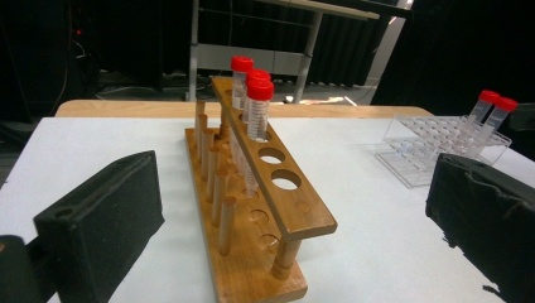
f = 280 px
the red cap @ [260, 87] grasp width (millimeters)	20
